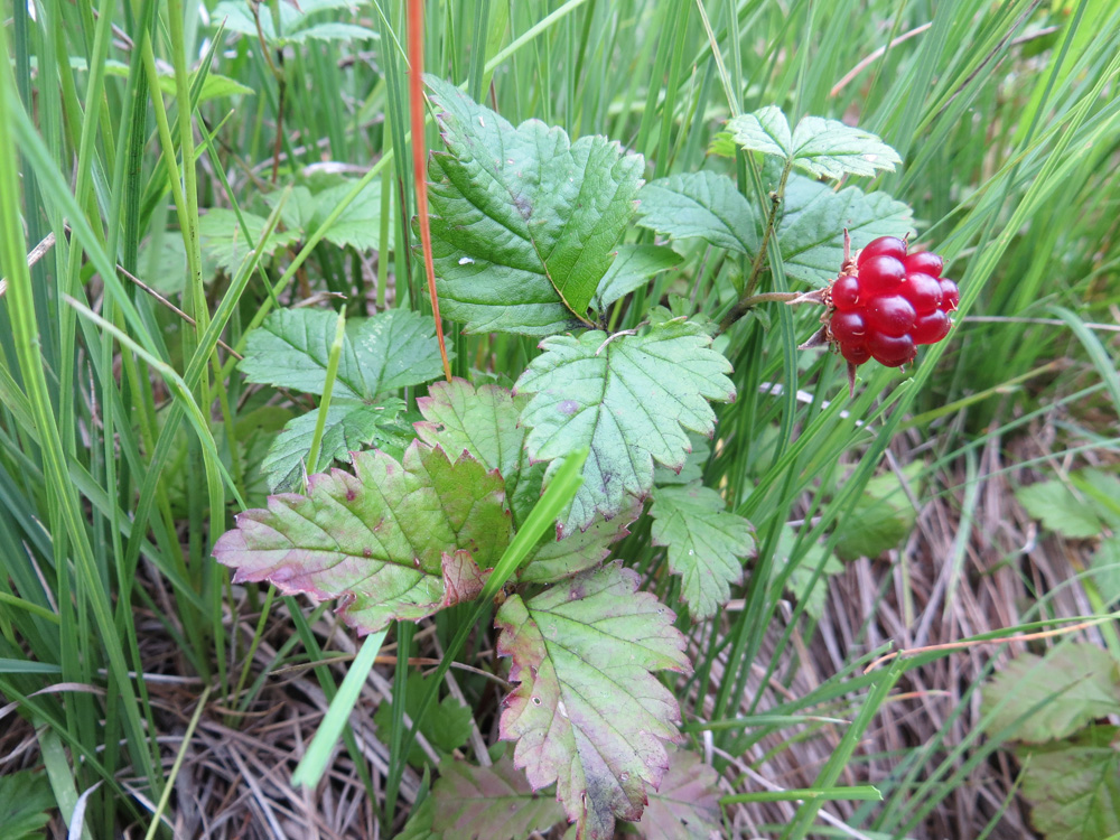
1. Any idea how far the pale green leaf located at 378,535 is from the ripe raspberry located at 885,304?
Around 5.6 centimeters.
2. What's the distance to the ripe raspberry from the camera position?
Around 8.2 centimeters.
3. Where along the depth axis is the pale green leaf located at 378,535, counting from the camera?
Around 8.7 centimeters.
